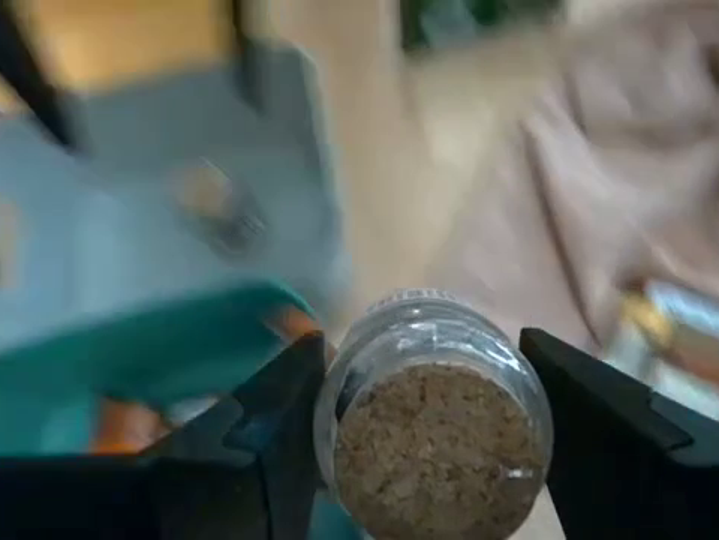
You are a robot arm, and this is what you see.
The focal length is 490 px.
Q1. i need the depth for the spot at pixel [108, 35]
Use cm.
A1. 39.3

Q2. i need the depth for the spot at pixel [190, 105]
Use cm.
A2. 29.7

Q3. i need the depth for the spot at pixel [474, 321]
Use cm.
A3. 8.4

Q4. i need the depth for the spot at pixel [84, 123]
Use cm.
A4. 29.9

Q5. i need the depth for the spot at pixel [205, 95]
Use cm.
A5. 29.1

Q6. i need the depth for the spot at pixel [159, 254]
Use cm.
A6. 32.2

